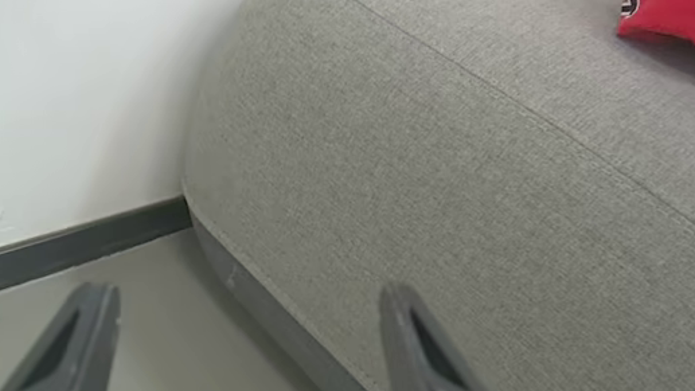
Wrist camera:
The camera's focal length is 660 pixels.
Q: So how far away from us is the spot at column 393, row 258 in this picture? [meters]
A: 0.420m
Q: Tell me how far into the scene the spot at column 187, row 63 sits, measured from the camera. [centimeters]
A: 55.9cm
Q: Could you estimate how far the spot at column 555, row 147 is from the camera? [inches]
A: 14.9in
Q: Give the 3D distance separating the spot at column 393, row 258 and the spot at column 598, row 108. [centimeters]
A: 14.2cm
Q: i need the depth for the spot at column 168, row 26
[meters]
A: 0.519m
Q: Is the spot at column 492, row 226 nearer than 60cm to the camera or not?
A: yes
